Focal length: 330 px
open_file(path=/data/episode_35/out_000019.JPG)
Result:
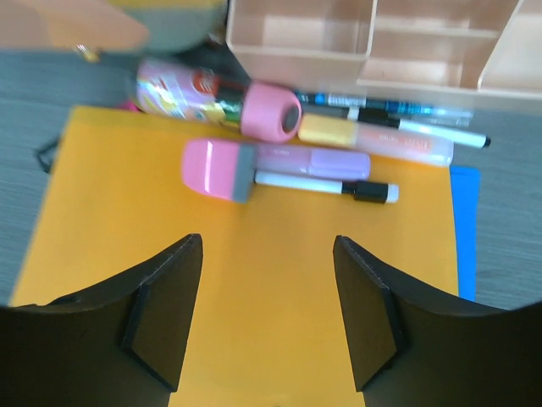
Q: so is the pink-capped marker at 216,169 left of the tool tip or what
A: Yes
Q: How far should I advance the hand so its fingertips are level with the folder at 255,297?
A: About 1.9 cm, forward only.
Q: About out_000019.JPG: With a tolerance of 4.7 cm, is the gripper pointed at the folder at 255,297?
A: No
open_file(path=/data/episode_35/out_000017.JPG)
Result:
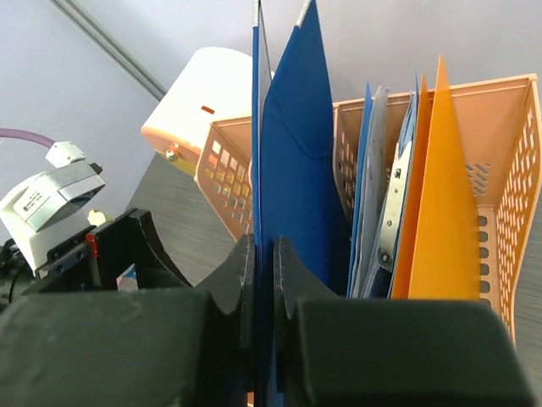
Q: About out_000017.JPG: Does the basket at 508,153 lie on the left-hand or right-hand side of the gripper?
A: Should be right.
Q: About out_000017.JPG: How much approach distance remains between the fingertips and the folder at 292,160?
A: 5.1 cm.
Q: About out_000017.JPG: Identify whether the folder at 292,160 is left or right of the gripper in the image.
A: Right, no doubt.
